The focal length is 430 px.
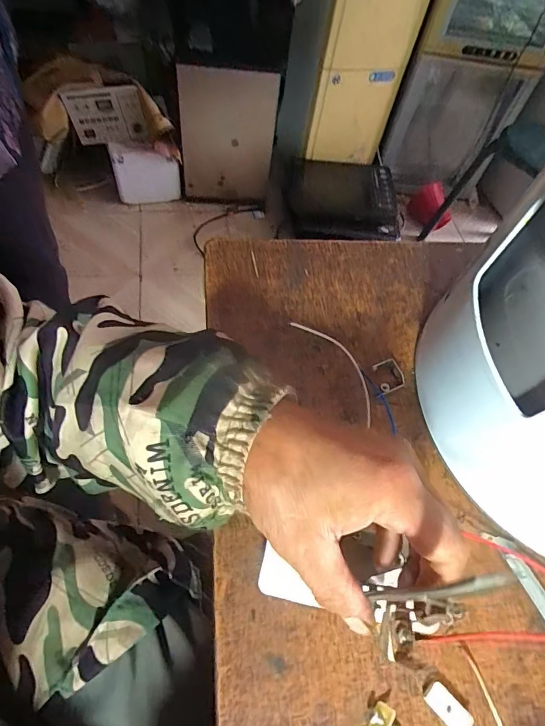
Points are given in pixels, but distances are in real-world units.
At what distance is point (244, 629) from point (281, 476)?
0.113 metres

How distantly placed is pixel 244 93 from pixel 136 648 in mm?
1094

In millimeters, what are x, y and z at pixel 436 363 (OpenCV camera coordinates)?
(126, 1, 329)

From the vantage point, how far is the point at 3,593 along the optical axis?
0.389 metres

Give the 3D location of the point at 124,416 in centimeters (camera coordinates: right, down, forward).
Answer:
(-7.8, 2.8, 22.6)

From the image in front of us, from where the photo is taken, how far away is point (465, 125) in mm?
1436

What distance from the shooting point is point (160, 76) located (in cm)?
104.8

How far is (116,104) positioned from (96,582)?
42.87 inches

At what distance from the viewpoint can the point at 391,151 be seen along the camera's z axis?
1.408 m

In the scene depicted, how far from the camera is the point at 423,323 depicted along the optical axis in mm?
363

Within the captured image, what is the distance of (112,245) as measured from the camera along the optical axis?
1.525 metres

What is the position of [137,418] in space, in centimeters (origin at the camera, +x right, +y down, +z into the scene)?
(-7.1, 2.9, 22.4)

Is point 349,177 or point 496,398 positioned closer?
point 496,398

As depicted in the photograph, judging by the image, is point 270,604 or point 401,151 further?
point 401,151

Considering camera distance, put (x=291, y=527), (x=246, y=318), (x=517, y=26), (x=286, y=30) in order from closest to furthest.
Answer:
(x=291, y=527) → (x=246, y=318) → (x=286, y=30) → (x=517, y=26)

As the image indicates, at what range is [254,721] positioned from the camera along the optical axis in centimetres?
23.4

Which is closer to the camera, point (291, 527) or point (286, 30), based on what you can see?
point (291, 527)

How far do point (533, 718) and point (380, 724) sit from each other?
0.306 feet

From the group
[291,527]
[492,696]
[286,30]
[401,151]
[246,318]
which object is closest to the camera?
[291,527]

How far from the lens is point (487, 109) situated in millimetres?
1368

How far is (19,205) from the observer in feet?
2.646

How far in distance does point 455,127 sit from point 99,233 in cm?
125.2

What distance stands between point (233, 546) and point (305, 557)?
8.0cm
